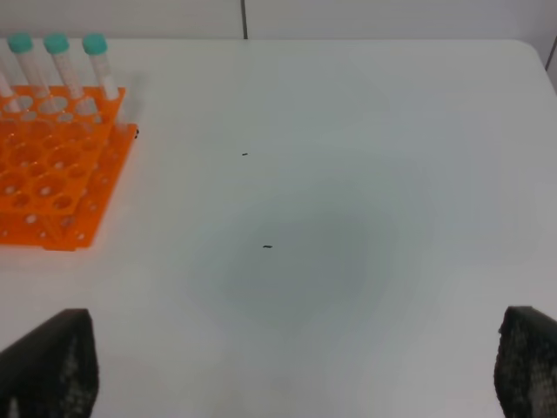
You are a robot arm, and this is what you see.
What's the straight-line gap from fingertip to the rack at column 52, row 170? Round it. 0.40 m.
